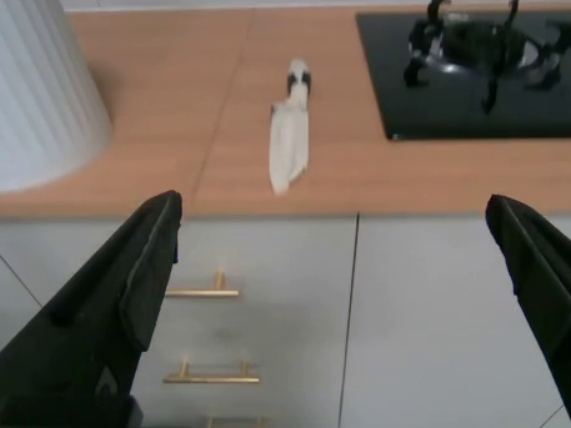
Prompt: Judging from the image, how far is the spot at pixel (76, 16) from the spot at pixel (472, 127)? [cm]
Response: Approximately 73.3 cm

Prompt: Not the pixel distance, the real one: how far is the spot at pixel (134, 55) from the spot at pixel (201, 117)? [cm]
Response: Approximately 22.9 cm

Prompt: Distance, the spot at pixel (347, 147) to the spot at pixel (332, 348)? [cm]
Response: Approximately 31.5 cm

Prompt: When you look at this photo, can you tell me which of the two, the spot at pixel (76, 16) or the spot at pixel (134, 55), is positioned farther away from the camera that took it?
Response: The spot at pixel (76, 16)

